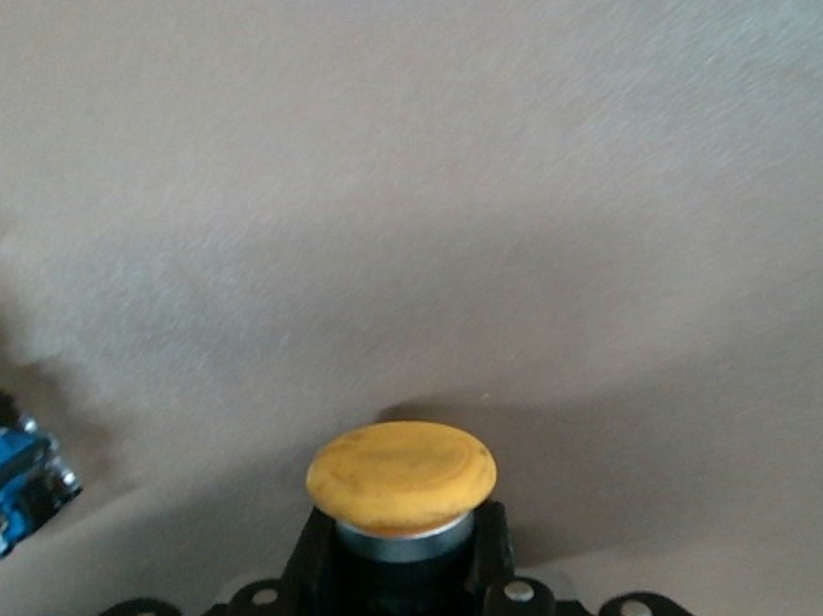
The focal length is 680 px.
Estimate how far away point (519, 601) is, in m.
0.114
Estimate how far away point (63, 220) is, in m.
0.160
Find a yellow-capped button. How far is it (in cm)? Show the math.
Position in the image: (401, 482)
Endpoints: (307, 480), (496, 480)
Span in the image = 496 - 307 = 189 px
Physical span ≈ 4.0 cm
Distance from the camera = focal length × physical span / span in the image = 680 × 4.0 / 189 = 14.4 cm
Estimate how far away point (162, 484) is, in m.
0.169
